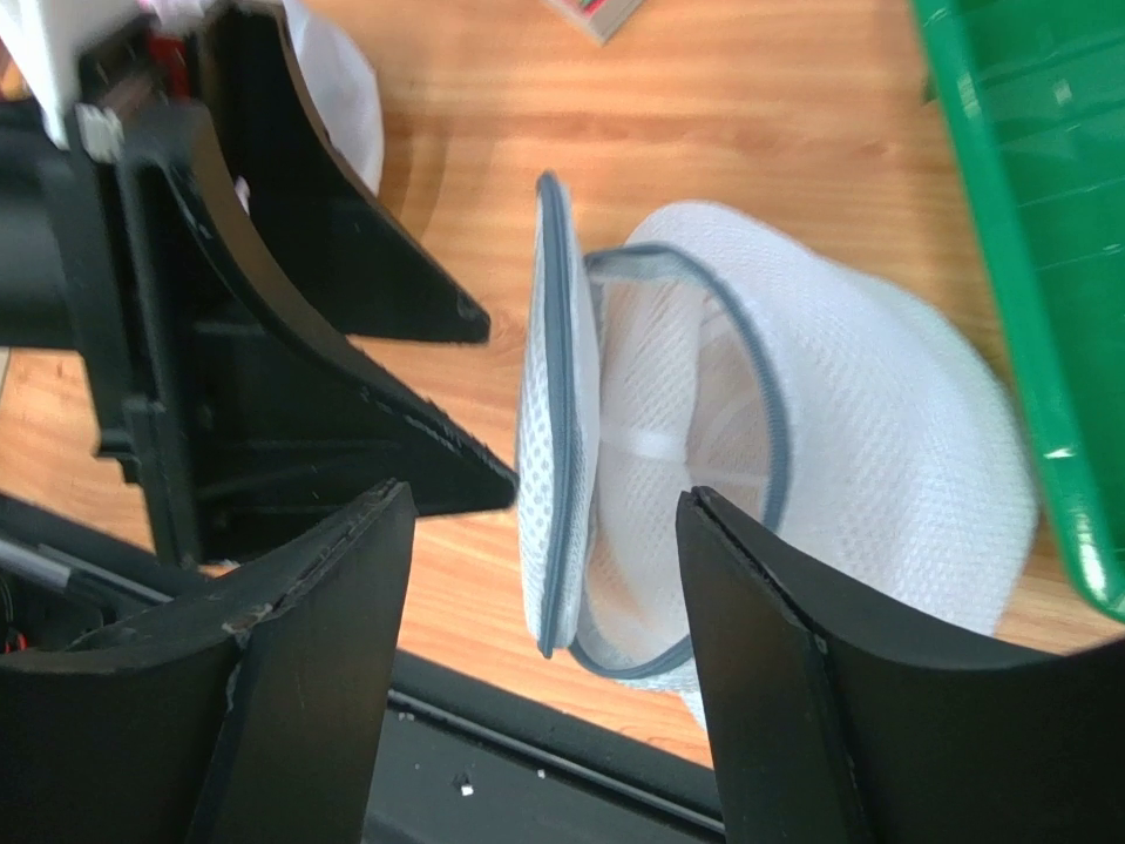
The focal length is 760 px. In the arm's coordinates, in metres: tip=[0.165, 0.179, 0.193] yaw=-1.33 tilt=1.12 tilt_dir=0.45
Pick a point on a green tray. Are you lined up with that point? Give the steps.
Green tray: at (1123, 100)
Where the gripper would land if lowered vertically: (717, 537)
Gap right in the picture ~ 0.157 m
Gap up in the picture ~ 0.155 m
Picture right, in the arm's axes = (cos(yaw), sin(yaw)) = (cos(-1.33), sin(-1.33)) = (0.238, -0.971)
Picture up, in the arm's axes = (-sin(yaw), cos(yaw)) = (0.971, 0.238)
Move = gap right * picture right + gap up * picture up = 0.157 * (0.238, -0.971) + 0.155 * (0.971, 0.238) = (0.188, -0.116) m
Target = tip + move = (0.165, 0.179) + (0.188, -0.116) = (0.353, 0.063) m
Length of the move = sqrt(0.188**2 + (-0.116)**2) = 0.221 m
Lined up (within 0.02 m)? 0.221 >= 0.02, so no
